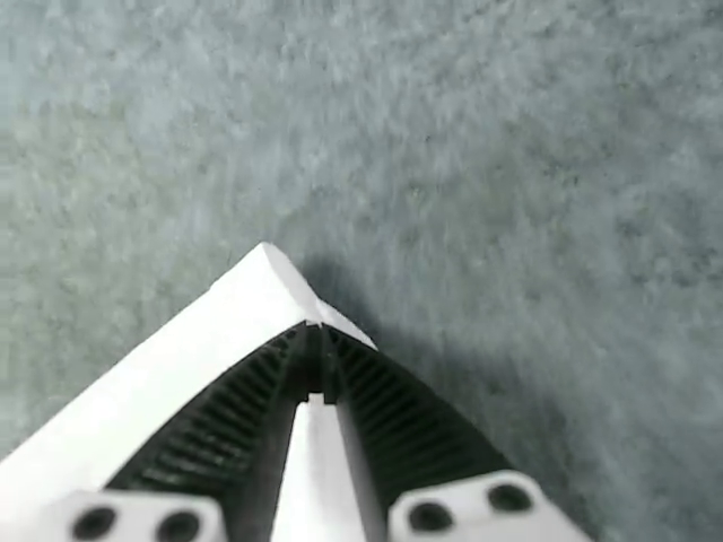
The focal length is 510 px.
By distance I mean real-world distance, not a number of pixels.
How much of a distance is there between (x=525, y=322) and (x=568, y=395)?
0.073ft

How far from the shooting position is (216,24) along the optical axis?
146mm

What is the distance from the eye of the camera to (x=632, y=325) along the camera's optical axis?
0.422 ft

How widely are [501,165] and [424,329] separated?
0.159 ft

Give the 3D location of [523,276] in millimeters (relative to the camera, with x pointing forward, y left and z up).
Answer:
(133, -44, -3)

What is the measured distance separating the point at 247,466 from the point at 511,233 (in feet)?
0.279

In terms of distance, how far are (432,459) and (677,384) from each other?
0.078 meters

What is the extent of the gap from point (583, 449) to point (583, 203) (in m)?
0.065

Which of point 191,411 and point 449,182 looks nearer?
point 191,411

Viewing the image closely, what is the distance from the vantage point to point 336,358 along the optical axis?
121mm

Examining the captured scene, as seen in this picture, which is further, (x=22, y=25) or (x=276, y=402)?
(x=22, y=25)

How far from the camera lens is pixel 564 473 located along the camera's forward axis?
0.458ft

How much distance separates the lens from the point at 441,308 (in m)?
0.141

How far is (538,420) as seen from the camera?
0.454 ft

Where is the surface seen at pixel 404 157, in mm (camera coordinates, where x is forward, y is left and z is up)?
(137, -13, 29)

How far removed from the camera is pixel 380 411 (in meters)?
0.102

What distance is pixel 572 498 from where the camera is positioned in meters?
0.140

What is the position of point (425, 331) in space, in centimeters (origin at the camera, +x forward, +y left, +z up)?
(14.3, -2.0, -1.9)

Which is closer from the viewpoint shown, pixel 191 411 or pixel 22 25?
pixel 191 411

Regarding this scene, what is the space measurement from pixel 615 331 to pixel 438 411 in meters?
0.058

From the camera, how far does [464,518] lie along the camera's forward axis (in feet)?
0.245
